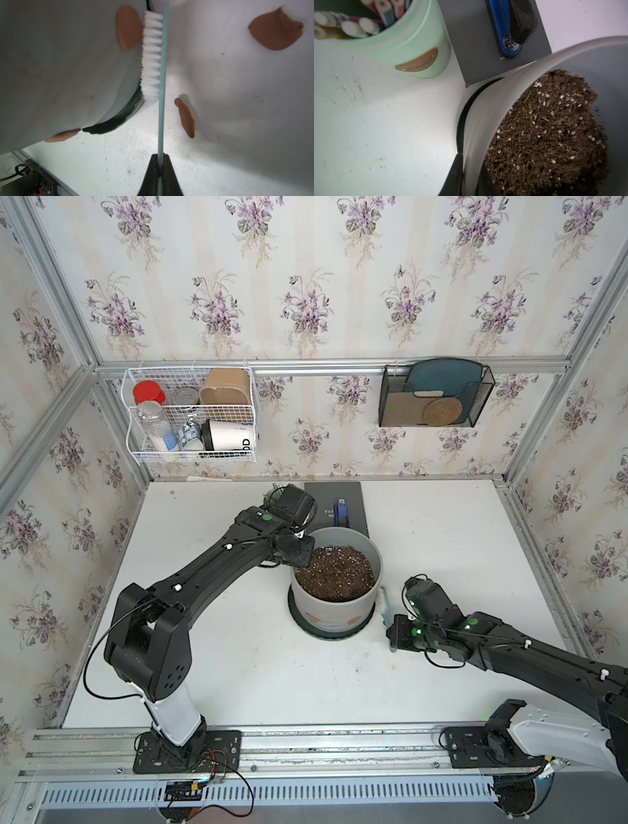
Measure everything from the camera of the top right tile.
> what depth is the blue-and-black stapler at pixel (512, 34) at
15.7 centimeters
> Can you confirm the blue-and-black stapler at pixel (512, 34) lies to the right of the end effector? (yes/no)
yes
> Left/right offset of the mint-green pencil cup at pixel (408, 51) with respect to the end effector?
5.9 centimeters left
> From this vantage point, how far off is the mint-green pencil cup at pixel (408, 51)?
10.8 centimeters
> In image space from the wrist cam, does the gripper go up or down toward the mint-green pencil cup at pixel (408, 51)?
up
